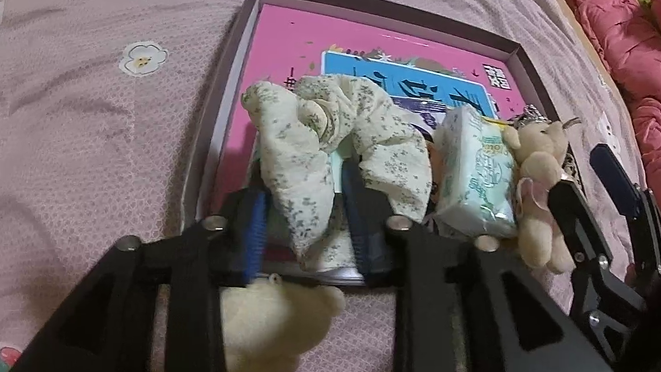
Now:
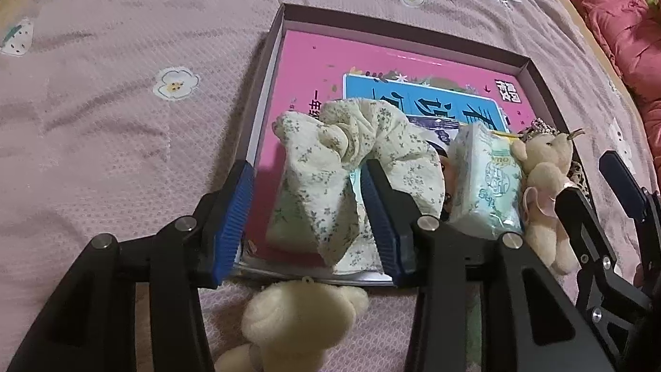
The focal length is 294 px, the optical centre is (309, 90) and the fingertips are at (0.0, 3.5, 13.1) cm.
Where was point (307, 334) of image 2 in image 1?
[278, 337]
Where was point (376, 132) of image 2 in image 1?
[357, 112]
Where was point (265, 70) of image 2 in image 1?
[237, 45]
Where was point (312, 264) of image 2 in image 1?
[283, 259]
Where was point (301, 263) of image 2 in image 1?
[270, 258]
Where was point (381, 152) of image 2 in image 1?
[361, 135]
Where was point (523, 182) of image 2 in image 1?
[516, 172]
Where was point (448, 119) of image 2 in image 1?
[435, 102]
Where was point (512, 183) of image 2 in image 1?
[504, 172]
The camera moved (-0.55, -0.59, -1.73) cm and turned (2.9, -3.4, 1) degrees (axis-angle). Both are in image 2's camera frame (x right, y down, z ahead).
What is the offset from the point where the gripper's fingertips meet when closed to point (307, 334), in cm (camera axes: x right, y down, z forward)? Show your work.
Same point in image 1: (278, 337)
Lens distortion: large, but it has little effect on this depth
Corrected for the turn = (278, 337) rotated by (-2.9, 3.4, -1) degrees = (299, 363)
Parallax in y = 363 - 334 = 29 px
Pixels from centre = 363 - 90 = 273 px
Depth = (focal length × move down - pixels from centre × move ahead) / parallax = (294 × (-0.59) - 273 × (-1.73)) / 29 = (-173.46 - (-472.29)) / 29 = 298.83 / 29 = 10.3 cm
Right of the camera ≈ -0.1 cm
Down from the camera ≈ 11.4 cm
From the fingertips = (right, down, depth) - fingertips = (-0.1, 11.4, 10.3) - (0.0, 3.5, 13.1) = (-0.1, 7.9, -2.8) cm
Is that point where the fingertips would close? no
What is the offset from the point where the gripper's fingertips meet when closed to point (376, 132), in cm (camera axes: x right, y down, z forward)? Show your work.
Same point in image 1: (357, 112)
Lens distortion: small
Corrected for the turn = (357, 112) rotated by (-2.9, 3.4, -1) degrees = (376, 126)
Parallax in y = 126 - 132 = -6 px, too small to triangulate
Estimated depth ≈ 16.1 cm
Right of the camera ≈ 3.8 cm
Down from the camera ≈ 2.4 cm
From the fingertips = (right, down, depth) - fingertips = (3.8, 2.4, 16.1) - (0.0, 3.5, 13.1) = (3.8, -1.1, 3.0) cm
Is that point where the fingertips would close? no
